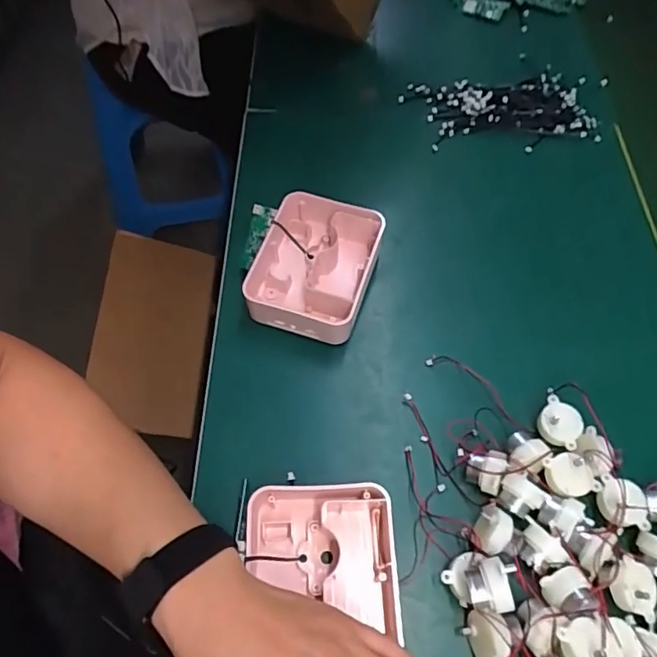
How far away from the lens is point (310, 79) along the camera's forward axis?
2.160 ft

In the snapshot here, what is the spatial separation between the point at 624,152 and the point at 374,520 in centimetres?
50.9

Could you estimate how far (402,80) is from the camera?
1.997 ft

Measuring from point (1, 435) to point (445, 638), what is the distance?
0.325 m

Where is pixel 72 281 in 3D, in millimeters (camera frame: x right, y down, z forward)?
(-848, -156, 1740)

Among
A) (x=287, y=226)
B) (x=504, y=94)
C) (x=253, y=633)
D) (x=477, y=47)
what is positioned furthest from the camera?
(x=477, y=47)

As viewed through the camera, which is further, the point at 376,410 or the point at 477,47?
the point at 477,47

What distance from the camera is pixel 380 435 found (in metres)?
0.435

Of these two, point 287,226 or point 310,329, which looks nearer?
point 310,329

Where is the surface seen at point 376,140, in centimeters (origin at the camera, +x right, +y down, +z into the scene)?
(5.8, -22.6, 63.2)

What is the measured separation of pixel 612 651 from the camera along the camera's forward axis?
323mm

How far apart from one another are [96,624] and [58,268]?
1.518 metres

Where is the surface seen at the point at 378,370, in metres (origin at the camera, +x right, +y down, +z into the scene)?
(0.044, 0.037, 0.461)

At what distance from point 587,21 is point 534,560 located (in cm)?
72.4

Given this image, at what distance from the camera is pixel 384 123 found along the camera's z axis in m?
0.626

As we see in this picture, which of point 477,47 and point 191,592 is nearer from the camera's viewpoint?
point 191,592

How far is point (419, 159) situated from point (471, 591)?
1.500 ft

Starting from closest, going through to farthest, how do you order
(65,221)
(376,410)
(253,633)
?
(253,633), (376,410), (65,221)

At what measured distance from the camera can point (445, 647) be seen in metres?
0.367

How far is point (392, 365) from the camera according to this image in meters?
0.463

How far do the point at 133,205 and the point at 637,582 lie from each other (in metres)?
1.426

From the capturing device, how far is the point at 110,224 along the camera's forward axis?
1.591 metres

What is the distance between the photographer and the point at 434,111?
60.8 centimetres
